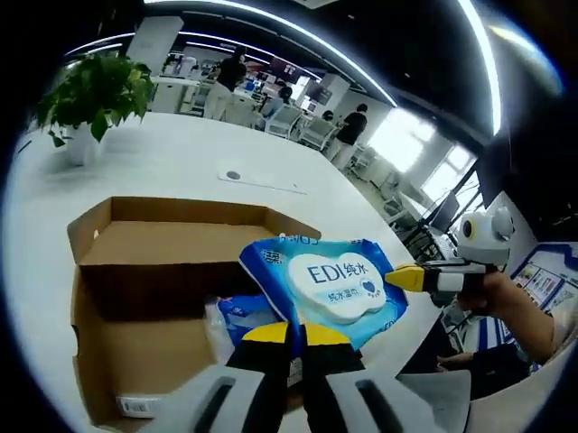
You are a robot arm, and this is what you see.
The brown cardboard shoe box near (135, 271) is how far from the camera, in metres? 0.13
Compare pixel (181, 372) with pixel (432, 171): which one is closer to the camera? pixel (181, 372)
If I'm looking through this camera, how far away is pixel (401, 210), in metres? 2.09
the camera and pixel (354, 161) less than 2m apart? No
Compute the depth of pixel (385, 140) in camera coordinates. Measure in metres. 4.20
